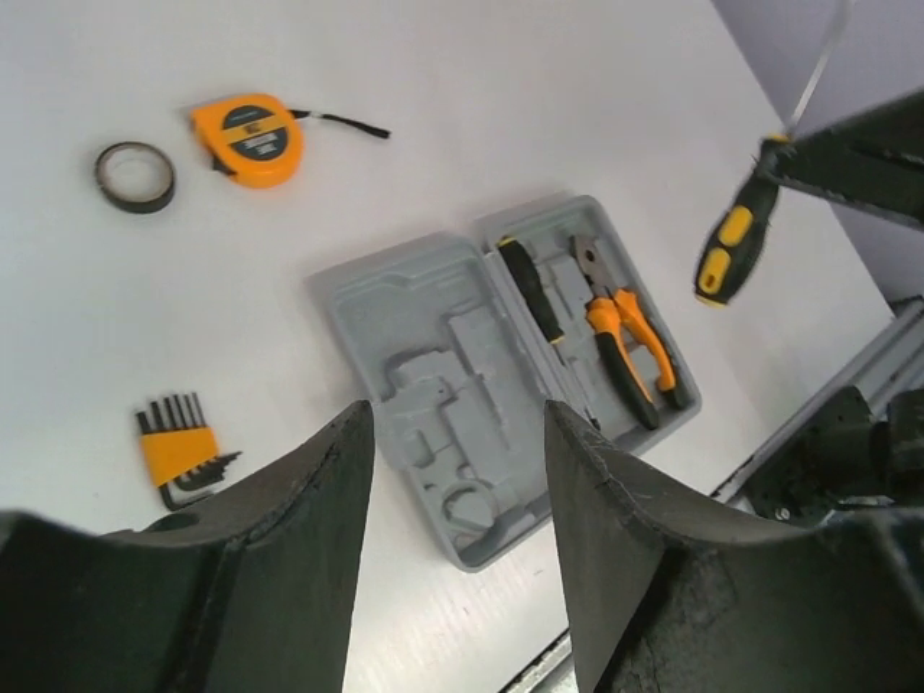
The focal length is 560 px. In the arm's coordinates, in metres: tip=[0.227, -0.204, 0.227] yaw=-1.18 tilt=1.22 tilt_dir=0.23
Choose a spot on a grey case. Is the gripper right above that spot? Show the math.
Grey case: at (451, 354)
Going straight down, the gripper lands at: (317, 479)
Gap right in the picture ≈ 0.080 m
Gap up in the picture ≈ 0.083 m
Picture right, in the arm's axes = (cos(yaw), sin(yaw)) = (cos(-1.18), sin(-1.18)) = (0.381, -0.925)
Picture up, in the arm's axes = (-sin(yaw), cos(yaw)) = (0.925, 0.381)
Move = gap right * picture right + gap up * picture up = 0.080 * (0.381, -0.925) + 0.083 * (0.925, 0.381) = (0.107, -0.042) m
Goal = tip + move = (0.227, -0.204) + (0.107, -0.042) = (0.334, -0.246) m
Distance to move = sqrt(0.107^2 + (-0.042)^2) = 0.115 m
Lined up (within 0.02 m)? 0.115 >= 0.02, so no
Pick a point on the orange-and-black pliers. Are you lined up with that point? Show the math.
Orange-and-black pliers: at (614, 309)
Going straight down, the gripper lands at: (317, 479)
Gap right in the picture ≈ 0.212 m
Gap up in the picture ≈ 0.132 m
Picture right, in the arm's axes = (cos(yaw), sin(yaw)) = (cos(-1.18), sin(-1.18)) = (0.381, -0.925)
Picture up, in the arm's axes = (-sin(yaw), cos(yaw)) = (0.925, 0.381)
Move = gap right * picture right + gap up * picture up = 0.212 * (0.381, -0.925) + 0.132 * (0.925, 0.381) = (0.203, -0.146) m
Goal = tip + move = (0.227, -0.204) + (0.203, -0.146) = (0.430, -0.350) m
Distance to move = sqrt(0.203^2 + (-0.146)^2) = 0.250 m
Lined up (within 0.02 m)? 0.250 >= 0.02, so no
